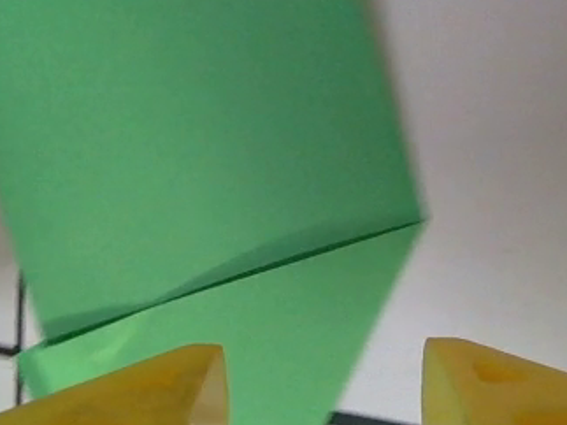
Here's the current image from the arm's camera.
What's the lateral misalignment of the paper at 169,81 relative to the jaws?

left 1.5in

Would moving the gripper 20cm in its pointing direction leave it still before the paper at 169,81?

no

